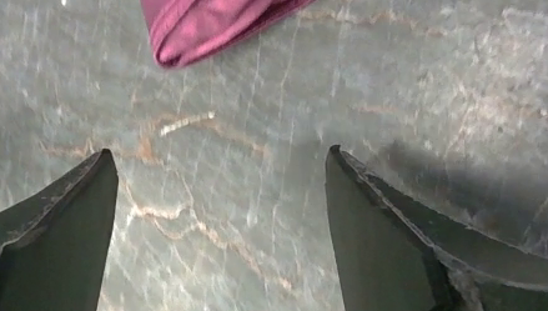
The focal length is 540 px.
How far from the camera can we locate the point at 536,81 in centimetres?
13.2

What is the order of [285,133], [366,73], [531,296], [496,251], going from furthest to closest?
[285,133]
[366,73]
[496,251]
[531,296]

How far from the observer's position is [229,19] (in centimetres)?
16.7

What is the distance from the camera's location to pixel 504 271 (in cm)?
7.5

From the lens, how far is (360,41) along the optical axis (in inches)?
6.33

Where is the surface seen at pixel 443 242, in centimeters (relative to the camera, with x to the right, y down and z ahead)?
(2.6, 1.3, 8.9)

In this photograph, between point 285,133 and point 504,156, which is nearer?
point 504,156

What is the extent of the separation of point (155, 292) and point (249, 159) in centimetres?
7.8

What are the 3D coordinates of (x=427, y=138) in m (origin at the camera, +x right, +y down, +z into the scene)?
(0.041, -0.005, 0.150)

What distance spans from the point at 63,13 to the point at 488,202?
22.9cm

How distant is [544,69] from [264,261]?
105mm

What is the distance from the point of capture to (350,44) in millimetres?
163

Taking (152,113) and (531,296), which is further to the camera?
(152,113)

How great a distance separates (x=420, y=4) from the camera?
149mm

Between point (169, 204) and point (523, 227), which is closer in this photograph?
point (523, 227)

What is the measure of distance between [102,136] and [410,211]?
0.183 meters

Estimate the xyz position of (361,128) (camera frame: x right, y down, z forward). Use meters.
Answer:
(0.025, -0.008, 0.162)

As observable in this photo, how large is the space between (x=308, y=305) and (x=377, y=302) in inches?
2.99

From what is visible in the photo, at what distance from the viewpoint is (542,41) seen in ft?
0.427

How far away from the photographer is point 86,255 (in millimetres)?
116

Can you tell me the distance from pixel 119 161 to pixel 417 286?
184mm

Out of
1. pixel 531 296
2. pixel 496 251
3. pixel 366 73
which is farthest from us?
pixel 366 73

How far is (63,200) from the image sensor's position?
0.104 meters
